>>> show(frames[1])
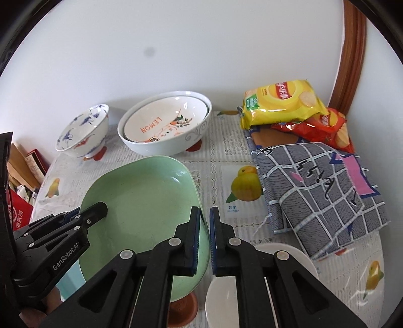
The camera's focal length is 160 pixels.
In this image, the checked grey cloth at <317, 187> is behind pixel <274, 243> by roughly 6 cm.
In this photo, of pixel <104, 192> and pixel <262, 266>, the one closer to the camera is pixel <262, 266>.
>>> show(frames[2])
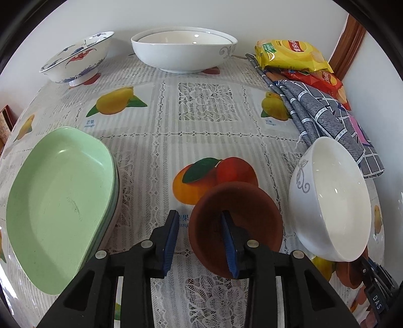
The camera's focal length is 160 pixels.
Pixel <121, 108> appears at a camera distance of 18 cm.
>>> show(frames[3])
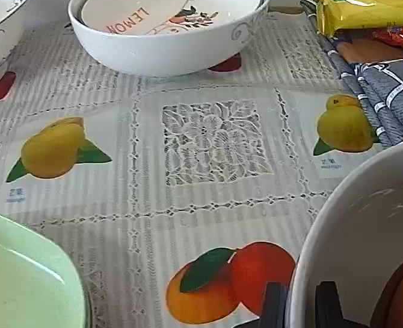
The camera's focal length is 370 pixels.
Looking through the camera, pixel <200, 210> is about 25 cm away.
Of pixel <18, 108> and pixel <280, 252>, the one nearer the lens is pixel <280, 252>.
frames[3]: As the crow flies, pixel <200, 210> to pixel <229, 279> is 5 cm.
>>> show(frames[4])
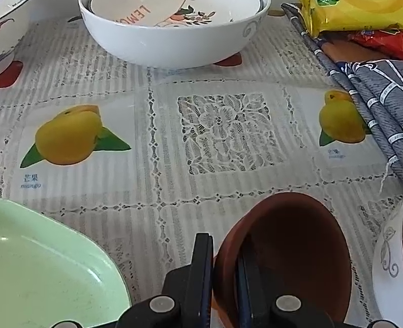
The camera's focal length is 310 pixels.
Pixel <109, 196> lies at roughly 21 cm from the camera.
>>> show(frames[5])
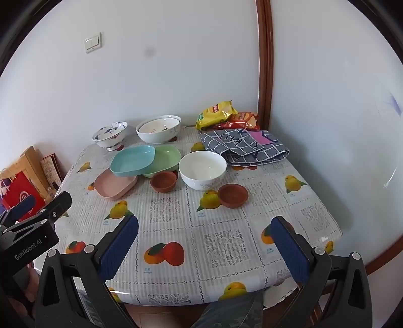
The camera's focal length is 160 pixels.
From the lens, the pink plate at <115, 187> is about 42 cm away.
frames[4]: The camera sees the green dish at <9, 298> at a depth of 15 cm.
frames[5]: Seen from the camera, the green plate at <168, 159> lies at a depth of 52 cm.
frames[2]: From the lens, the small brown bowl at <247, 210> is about 12 cm away.
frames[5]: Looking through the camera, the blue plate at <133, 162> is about 46 cm away.
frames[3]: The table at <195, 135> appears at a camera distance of 30 cm.
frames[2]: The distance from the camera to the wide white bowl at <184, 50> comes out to 16 cm.
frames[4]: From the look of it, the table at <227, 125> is 26 cm from the camera.
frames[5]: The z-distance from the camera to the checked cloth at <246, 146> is 51 cm.
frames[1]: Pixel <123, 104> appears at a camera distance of 37 cm.
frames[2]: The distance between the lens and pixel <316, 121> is 17 cm.
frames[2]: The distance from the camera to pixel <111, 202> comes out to 9 cm.
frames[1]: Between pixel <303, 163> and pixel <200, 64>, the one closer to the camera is pixel <303, 163>.
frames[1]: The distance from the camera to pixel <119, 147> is 34 cm.
